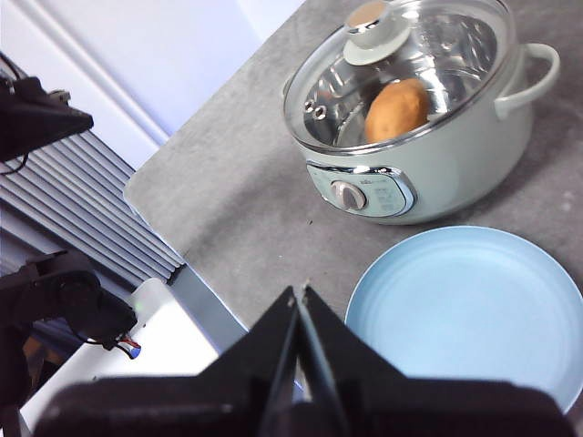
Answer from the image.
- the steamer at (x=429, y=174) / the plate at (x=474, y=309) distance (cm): 13
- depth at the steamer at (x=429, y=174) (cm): 38
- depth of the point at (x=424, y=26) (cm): 45
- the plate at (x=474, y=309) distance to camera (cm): 37
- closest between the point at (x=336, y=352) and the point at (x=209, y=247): point at (x=336, y=352)
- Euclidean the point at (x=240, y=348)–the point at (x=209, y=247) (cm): 53
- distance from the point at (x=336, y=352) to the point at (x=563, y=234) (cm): 37
